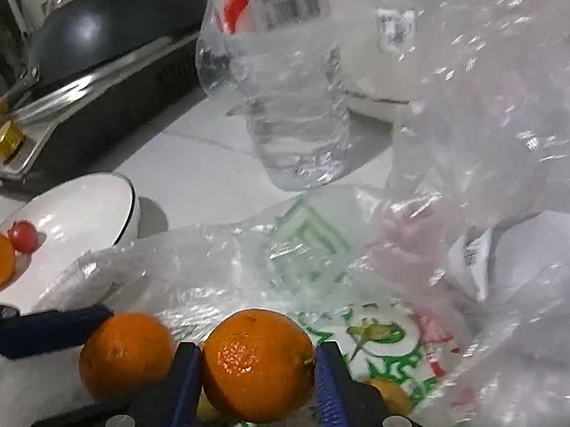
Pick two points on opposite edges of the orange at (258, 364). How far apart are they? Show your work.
Physical size: about 3.7 cm
Opposite edges: (258, 309), (258, 422)
Apparent size = 422 - 309 = 113 px
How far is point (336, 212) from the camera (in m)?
0.177
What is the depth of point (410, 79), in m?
0.235
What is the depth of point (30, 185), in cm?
38.0
